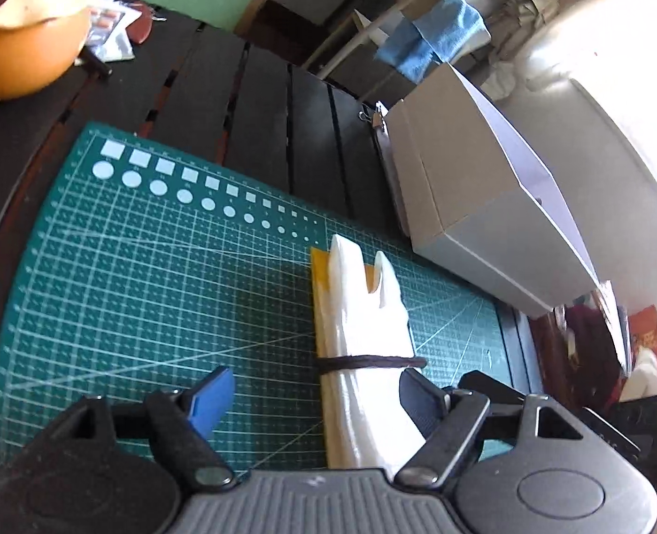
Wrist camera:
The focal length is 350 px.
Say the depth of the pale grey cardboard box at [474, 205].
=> About 25.5 centimetres from the camera.
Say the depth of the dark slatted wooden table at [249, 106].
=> About 27.7 centimetres from the camera.
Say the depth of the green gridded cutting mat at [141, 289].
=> About 15.2 centimetres from the camera.
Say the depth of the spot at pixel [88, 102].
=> About 17.5 centimetres from the camera.
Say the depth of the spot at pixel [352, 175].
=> About 32.0 centimetres from the camera.
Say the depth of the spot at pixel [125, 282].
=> About 14.7 centimetres from the camera.
